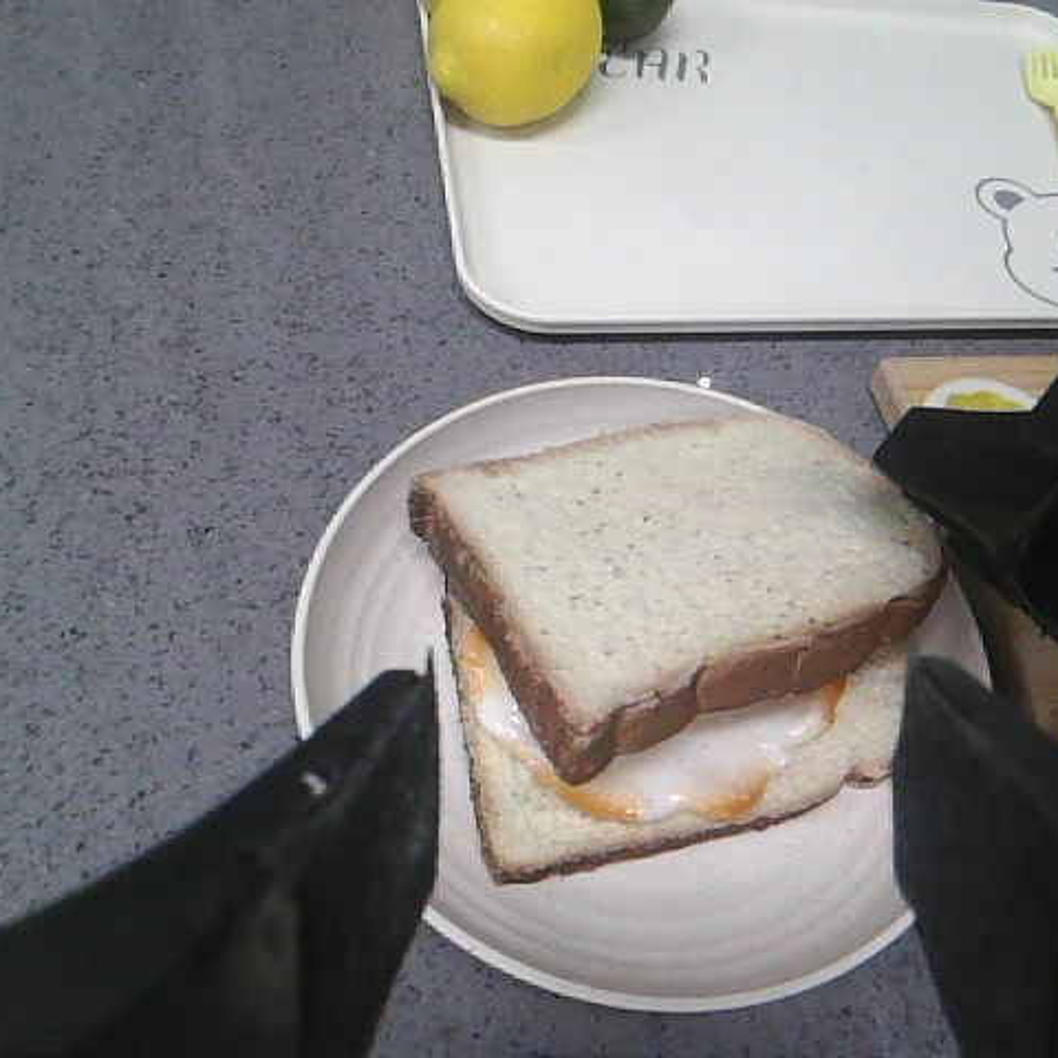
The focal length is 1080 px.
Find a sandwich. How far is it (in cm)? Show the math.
Pixel: (684, 600)
Opposite edges: (457, 681), (941, 574)
Size in the image = √((941 - 457)² + (681 - 574)²) = 496 px
Real size ≈ 14.0 cm
Depth = focal length · real size / size in the image = 1080 · 14.0 / 496 = 30.5 cm
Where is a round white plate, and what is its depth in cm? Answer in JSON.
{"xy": [741, 920], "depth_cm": 28.4}
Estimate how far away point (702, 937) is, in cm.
27.8
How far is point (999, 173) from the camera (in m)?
0.54
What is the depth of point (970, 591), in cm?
36.0
